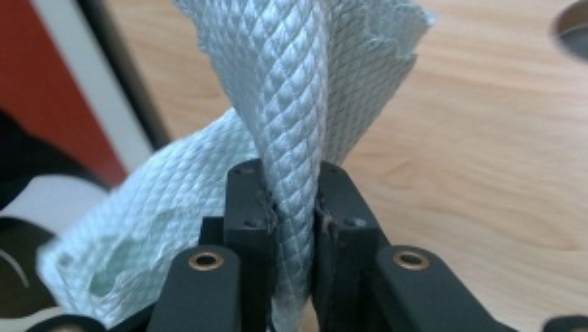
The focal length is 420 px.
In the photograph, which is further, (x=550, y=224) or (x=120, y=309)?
(x=550, y=224)

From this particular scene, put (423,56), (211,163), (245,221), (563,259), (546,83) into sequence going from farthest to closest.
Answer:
(423,56)
(546,83)
(563,259)
(211,163)
(245,221)

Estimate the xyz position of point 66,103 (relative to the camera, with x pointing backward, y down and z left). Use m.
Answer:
(-0.106, -0.017, 0.060)

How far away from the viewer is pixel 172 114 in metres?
0.218

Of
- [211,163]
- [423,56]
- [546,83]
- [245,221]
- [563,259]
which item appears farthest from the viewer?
[423,56]

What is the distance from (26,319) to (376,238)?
5.72 inches

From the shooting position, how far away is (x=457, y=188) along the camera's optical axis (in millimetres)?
158

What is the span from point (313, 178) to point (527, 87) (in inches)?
5.19

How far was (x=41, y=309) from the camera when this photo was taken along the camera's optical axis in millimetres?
147

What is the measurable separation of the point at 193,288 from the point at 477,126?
144mm

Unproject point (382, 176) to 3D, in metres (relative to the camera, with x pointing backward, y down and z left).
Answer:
(-0.168, 0.004, -0.034)

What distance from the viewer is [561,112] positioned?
16.8cm

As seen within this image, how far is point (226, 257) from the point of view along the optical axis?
0.228 feet

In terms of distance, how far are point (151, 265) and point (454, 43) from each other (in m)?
0.171

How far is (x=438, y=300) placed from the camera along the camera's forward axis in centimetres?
6.3

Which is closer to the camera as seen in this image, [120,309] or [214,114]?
[120,309]

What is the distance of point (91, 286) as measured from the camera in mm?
94

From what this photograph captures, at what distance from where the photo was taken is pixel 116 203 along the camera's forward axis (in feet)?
0.323

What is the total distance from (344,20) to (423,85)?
10.8cm

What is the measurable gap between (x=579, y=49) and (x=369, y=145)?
9.4 centimetres

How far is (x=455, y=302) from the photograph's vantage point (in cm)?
6.3

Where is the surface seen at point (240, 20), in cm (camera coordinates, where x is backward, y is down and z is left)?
(-8.0, -2.8, 1.1)

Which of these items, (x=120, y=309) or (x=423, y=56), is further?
(x=423, y=56)
